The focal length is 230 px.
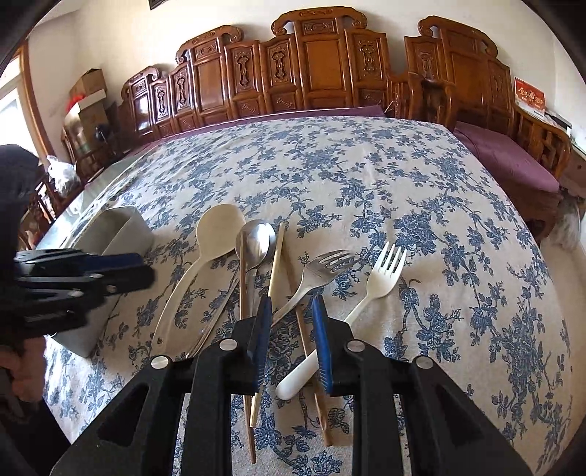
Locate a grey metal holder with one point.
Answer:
[121, 227]

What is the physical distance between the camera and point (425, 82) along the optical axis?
519mm

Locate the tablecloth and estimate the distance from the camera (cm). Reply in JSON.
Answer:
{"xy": [403, 190], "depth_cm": 26.5}

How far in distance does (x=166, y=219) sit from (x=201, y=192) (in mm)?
73

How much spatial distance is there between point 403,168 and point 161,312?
1.231ft

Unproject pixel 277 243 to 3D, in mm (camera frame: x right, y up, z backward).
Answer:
(-14, 4, -223)

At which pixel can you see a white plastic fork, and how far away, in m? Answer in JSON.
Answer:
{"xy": [373, 285], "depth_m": 0.178}

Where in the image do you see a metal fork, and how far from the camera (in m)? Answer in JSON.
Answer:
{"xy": [318, 271], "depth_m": 0.186}

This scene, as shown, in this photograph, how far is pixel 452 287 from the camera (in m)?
0.16

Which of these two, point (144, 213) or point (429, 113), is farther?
point (429, 113)

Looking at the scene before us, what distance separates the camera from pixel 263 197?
29.8cm

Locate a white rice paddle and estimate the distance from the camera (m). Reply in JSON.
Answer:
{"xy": [205, 249], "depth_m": 0.229}

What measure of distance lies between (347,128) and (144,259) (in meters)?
0.48

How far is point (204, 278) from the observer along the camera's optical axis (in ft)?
0.70

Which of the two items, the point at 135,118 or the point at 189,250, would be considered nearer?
the point at 189,250

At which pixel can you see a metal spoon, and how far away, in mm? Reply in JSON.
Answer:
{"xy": [256, 241], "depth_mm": 222}

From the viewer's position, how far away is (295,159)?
1.192 feet

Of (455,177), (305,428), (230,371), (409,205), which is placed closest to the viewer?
(230,371)

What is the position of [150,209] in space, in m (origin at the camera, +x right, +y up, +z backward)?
(-0.251, 0.067, -0.340)

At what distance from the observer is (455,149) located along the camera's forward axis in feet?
1.14

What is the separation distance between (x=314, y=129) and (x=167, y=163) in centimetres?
38.8

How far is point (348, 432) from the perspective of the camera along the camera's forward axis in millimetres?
106

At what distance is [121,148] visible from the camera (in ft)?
4.64
